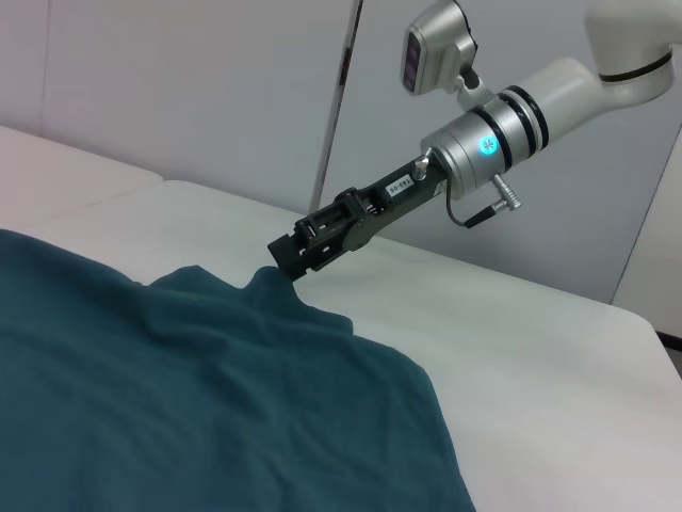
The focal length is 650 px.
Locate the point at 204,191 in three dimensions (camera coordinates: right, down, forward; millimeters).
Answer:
(-157, -83, 789)

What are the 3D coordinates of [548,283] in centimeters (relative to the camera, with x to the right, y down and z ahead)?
(24.7, 2.7, 75.1)

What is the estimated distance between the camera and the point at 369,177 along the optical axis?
0.758m

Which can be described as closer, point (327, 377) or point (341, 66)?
point (327, 377)

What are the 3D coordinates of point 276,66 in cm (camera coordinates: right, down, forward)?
(-6.5, -22.1, 74.5)

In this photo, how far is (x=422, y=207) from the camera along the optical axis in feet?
2.482

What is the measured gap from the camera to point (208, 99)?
78.1 centimetres

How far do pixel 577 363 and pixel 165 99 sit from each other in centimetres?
55.4

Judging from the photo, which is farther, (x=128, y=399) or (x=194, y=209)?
(x=194, y=209)

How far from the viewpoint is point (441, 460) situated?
1.219 ft

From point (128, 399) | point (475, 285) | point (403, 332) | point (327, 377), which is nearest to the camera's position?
point (128, 399)

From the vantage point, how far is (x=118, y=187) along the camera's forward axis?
2.399 ft

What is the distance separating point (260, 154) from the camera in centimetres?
78.4

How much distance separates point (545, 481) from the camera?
386 millimetres

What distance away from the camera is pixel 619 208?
0.705 m

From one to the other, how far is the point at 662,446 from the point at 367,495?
0.789 ft

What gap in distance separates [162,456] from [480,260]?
1.676 feet

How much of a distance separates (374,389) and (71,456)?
7.35 inches

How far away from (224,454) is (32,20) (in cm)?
69.1

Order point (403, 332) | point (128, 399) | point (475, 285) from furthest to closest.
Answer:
point (475, 285) > point (403, 332) > point (128, 399)

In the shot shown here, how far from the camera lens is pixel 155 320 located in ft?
1.462

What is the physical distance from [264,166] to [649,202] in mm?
431

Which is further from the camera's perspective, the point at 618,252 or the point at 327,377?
the point at 618,252
